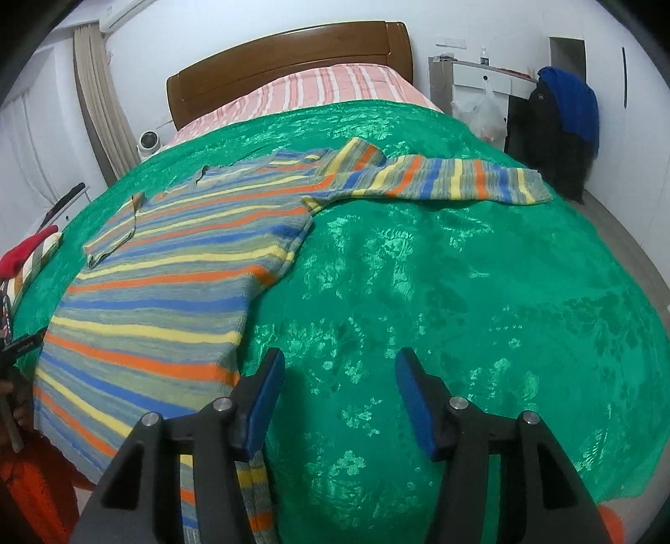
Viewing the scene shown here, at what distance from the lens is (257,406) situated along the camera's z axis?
7.7 centimetres

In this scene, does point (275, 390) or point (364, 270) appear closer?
point (275, 390)

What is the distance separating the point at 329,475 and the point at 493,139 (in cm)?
176.4

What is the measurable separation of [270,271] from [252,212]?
96mm

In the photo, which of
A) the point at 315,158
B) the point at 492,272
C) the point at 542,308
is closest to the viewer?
the point at 542,308

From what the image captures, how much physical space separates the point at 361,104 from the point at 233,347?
2.976 ft

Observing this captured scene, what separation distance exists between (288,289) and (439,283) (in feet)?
0.32

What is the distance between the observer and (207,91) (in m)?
1.30

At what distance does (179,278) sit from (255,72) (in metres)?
1.85

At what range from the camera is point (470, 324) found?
0.416ft

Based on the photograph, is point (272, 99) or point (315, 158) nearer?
point (315, 158)

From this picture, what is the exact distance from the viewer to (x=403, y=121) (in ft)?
1.49

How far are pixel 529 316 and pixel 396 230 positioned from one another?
0.374 ft

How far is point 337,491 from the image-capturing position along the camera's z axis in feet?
0.28

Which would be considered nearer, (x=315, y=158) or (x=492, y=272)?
(x=492, y=272)

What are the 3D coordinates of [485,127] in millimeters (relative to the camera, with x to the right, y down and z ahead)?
(873, -950, 1149)

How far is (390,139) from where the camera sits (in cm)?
37.1

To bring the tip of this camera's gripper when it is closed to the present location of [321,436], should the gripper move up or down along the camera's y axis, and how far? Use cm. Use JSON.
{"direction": "down", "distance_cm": 3.2}

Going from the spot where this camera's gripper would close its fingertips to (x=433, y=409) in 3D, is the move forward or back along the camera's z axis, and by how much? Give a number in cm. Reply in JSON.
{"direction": "back", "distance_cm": 5.6}

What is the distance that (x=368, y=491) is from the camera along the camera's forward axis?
3.23 inches

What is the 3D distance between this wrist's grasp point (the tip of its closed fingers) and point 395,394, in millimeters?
34

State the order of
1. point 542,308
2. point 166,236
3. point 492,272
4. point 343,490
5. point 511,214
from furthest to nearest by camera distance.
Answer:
point 166,236 → point 511,214 → point 492,272 → point 542,308 → point 343,490

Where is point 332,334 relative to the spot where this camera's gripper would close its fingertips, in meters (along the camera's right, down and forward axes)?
(-0.005, -0.010, 0.008)

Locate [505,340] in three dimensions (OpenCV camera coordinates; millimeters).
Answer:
(87, 29, 114)

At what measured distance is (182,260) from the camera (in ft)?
0.66

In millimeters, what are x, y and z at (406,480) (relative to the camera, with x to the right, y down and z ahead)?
(28, 81, 82)

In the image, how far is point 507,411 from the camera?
3.48 inches
